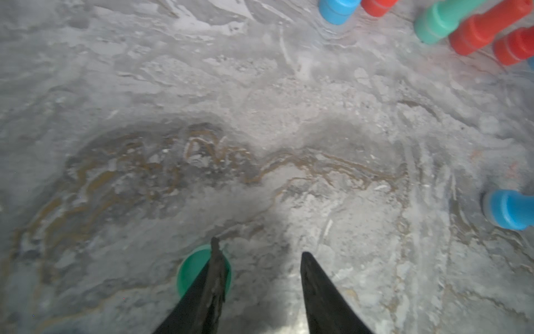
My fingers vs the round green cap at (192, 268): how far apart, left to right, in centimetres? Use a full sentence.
The arm's lateral step to align the jaws with the round green cap at (192, 268) is 3.5 centimetres left.
